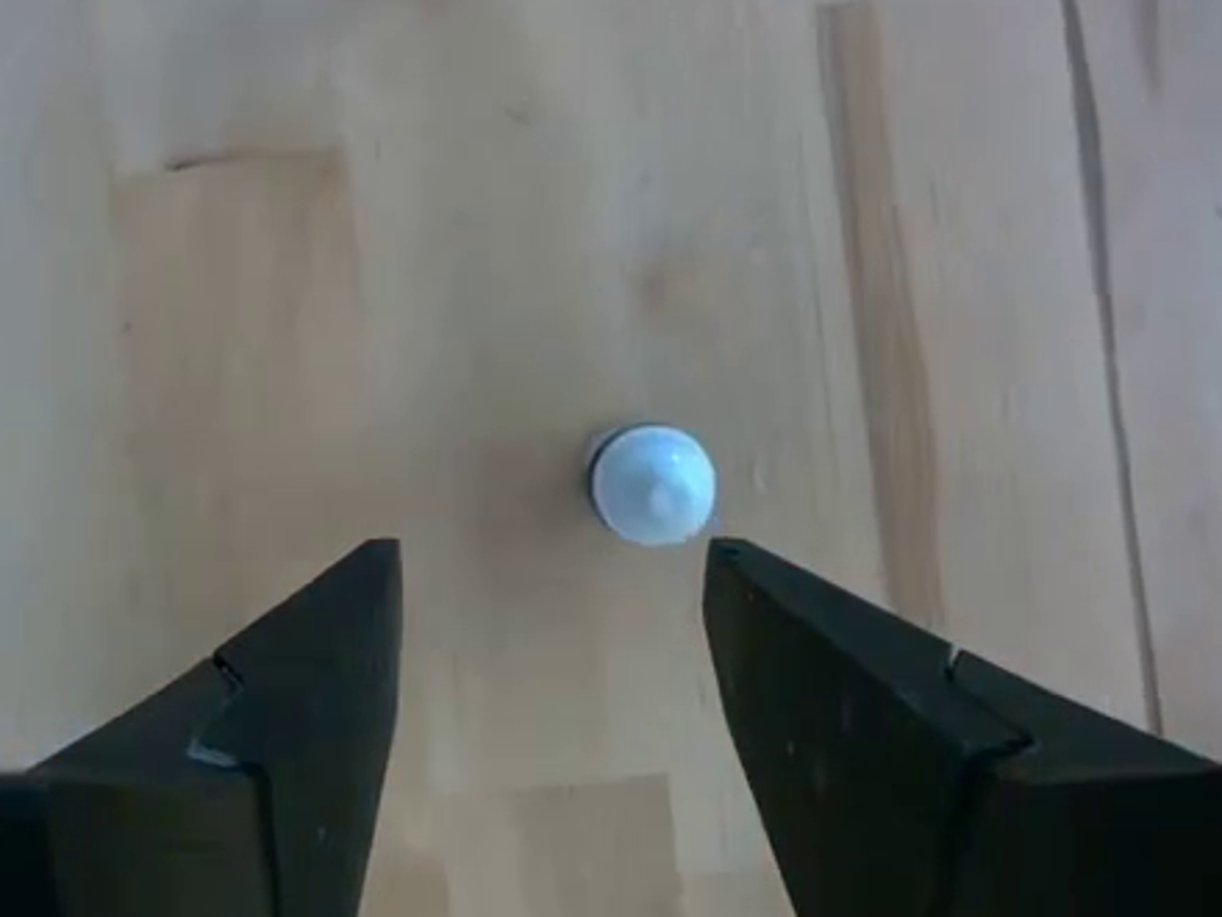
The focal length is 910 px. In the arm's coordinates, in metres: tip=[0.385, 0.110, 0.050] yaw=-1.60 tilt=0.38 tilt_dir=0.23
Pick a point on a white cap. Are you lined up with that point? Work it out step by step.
White cap: at (654, 484)
Where the gripper would land: (576, 535)
Offset right in the image ≈ 0.012 m
Offset up in the image ≈ 0.011 m
Image right, in the arm's axes = (cos(yaw), sin(yaw)) = (cos(-1.60), sin(-1.60)) = (-0.029, -1.000)
Image up, in the arm's axes = (-sin(yaw), cos(yaw)) = (1.000, -0.029)
Move = offset right · image right + offset up · image up = 0.012 · (-0.029, -1.000) + 0.011 · (1.000, -0.029) = (0.011, -0.012) m
Goal = tip + move = (0.385, 0.110) + (0.011, -0.012) = (0.396, 0.098) m
Length of the move = √(0.011² + (-0.012)²) = 0.016 m
Lined up (within 0.02 m)? 0.016 < 0.02, so yes
